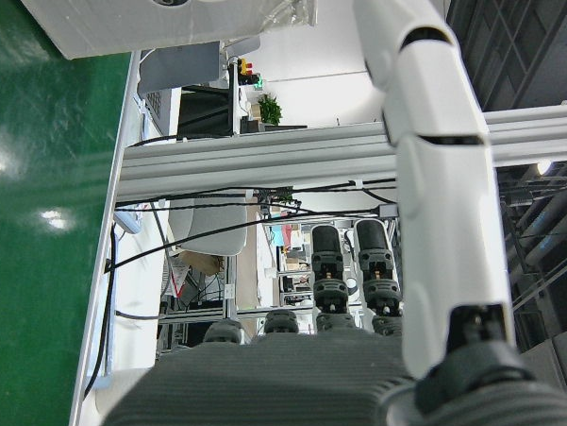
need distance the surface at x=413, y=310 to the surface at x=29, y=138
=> approximately 23.0 centimeters
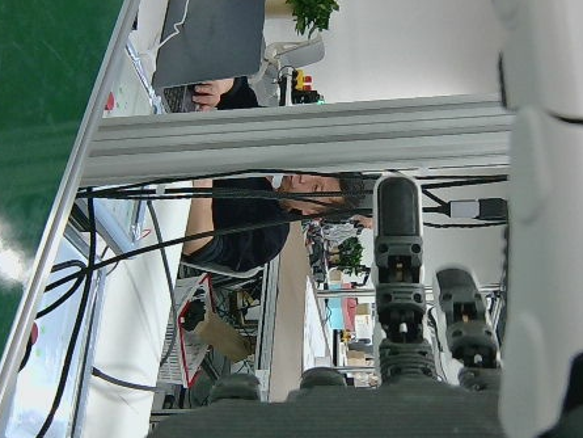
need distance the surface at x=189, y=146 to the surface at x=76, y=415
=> approximately 49.6 centimeters
